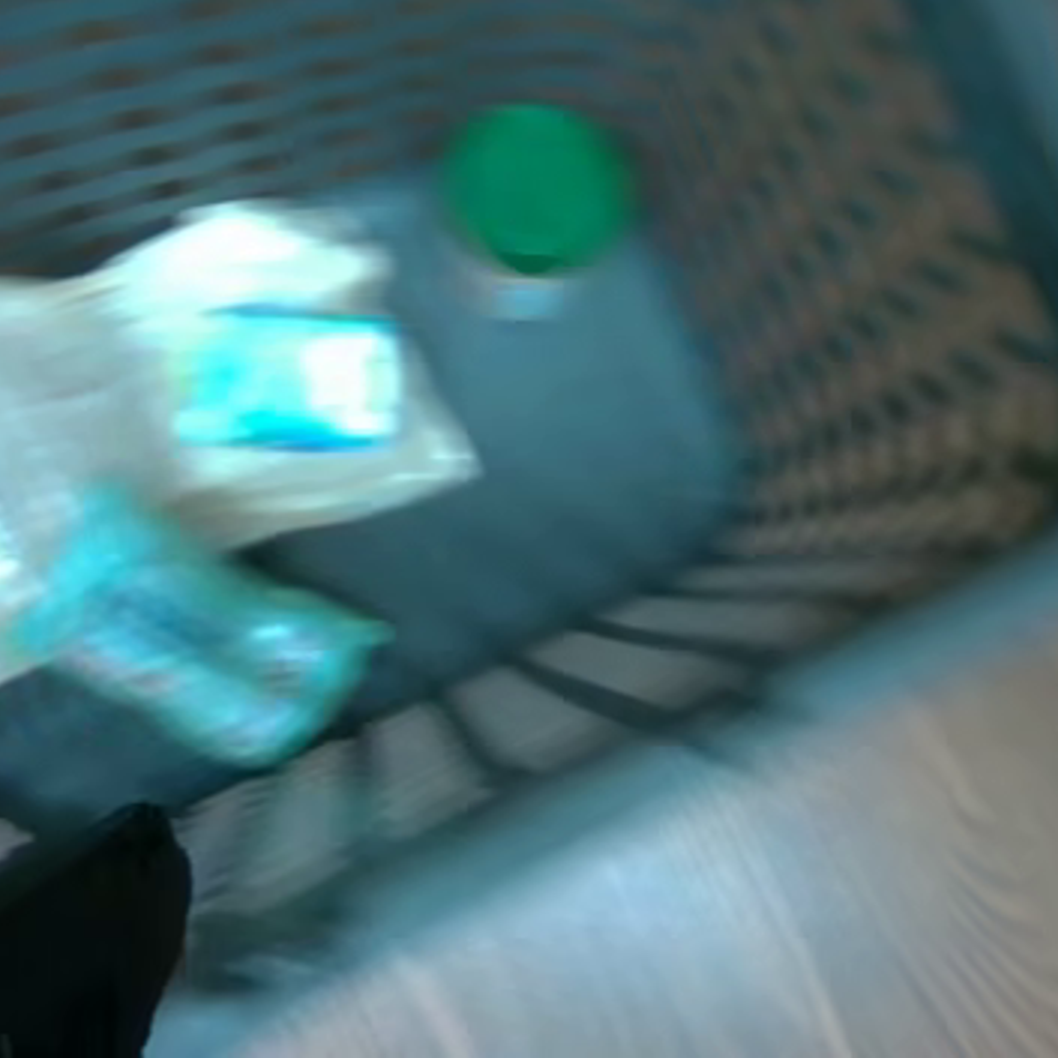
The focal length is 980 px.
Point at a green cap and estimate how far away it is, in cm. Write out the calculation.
Location: (534, 163)
Endpoints: (448, 190), (630, 190)
Span in pixels = 630 - 448 = 182 px
True span ~ 7.5 cm
Depth = focal length * true span / span in pixels = 980 * 7.5 / 182 = 40.4 cm
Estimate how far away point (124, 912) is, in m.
0.09
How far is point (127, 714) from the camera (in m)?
0.40
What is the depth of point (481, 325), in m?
0.47
